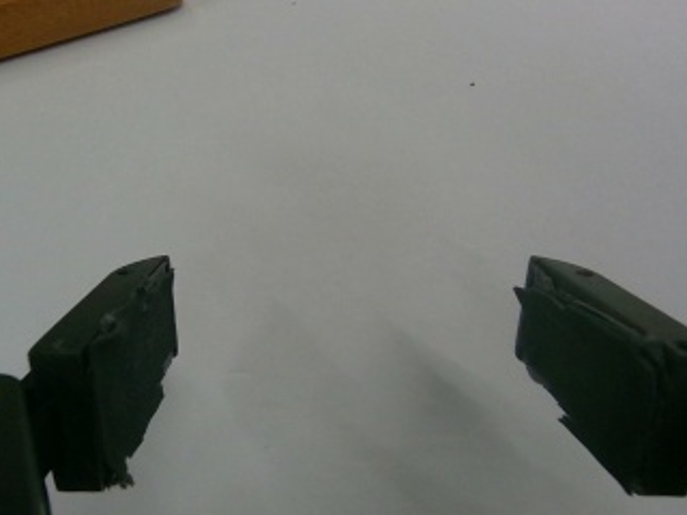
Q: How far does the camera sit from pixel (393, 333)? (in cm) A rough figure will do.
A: Approx. 13 centimetres
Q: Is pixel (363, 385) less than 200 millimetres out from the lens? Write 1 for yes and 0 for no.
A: 1
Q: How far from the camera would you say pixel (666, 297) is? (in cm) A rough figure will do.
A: Approx. 15 centimetres
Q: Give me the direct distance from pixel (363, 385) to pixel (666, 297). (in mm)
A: Approx. 100 millimetres
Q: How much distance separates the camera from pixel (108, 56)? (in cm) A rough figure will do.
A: Approx. 18 centimetres
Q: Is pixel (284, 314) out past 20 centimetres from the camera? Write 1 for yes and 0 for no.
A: 0
